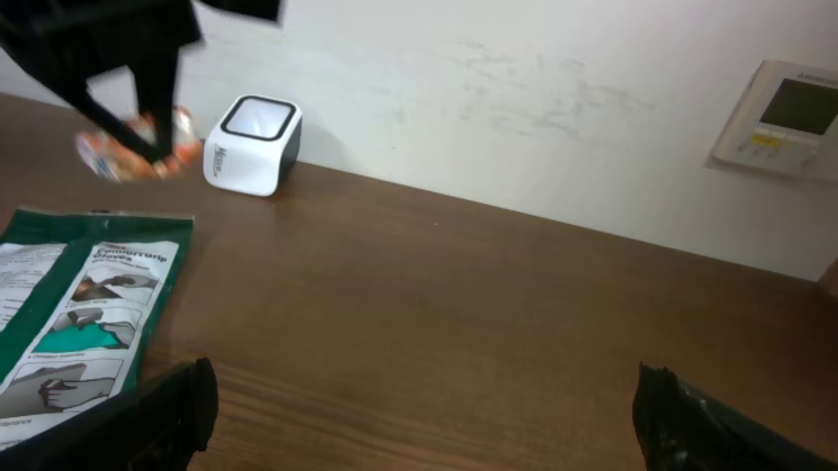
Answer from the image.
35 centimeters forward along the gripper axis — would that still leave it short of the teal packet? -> No.
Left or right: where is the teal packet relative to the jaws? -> Left, I think.
